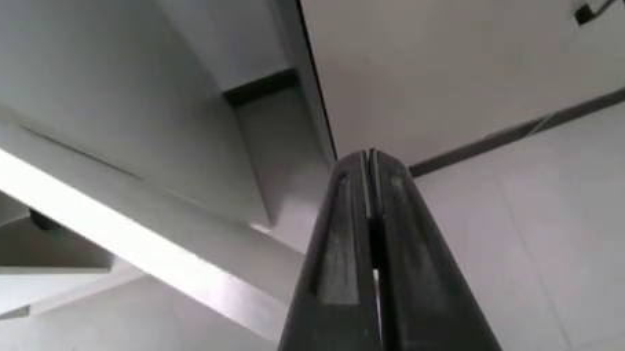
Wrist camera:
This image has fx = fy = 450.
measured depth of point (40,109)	31.7cm
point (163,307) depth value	103.1cm
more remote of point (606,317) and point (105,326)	point (105,326)
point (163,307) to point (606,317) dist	96.3cm
